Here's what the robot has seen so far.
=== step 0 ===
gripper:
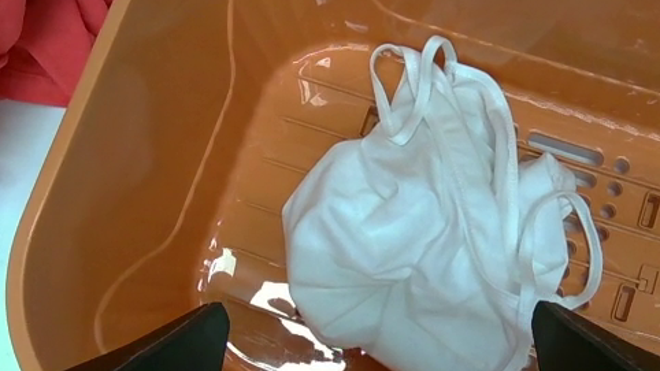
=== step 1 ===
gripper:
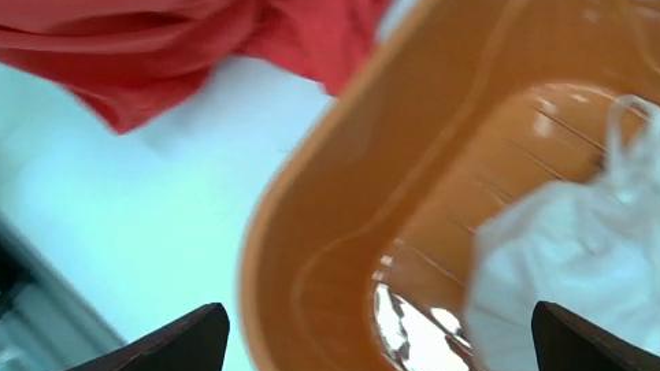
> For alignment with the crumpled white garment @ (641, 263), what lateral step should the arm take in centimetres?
right: 14.2 cm
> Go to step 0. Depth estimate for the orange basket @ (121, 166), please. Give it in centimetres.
25.3 cm
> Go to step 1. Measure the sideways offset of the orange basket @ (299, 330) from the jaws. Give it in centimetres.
left: 3.9 cm
